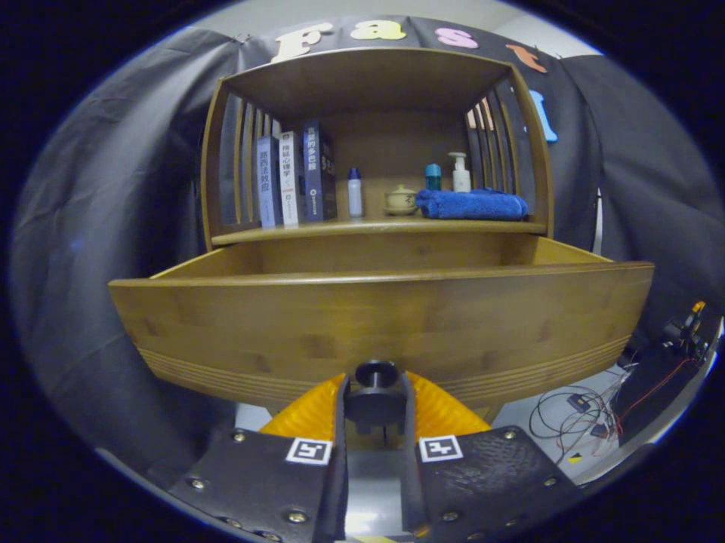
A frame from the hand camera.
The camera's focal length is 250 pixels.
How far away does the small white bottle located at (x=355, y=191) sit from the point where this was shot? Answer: 55.3 cm
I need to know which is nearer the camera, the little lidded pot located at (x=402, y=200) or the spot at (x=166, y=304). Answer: the spot at (x=166, y=304)
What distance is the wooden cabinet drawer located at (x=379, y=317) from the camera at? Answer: 12.8 cm
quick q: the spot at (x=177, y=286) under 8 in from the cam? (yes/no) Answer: yes
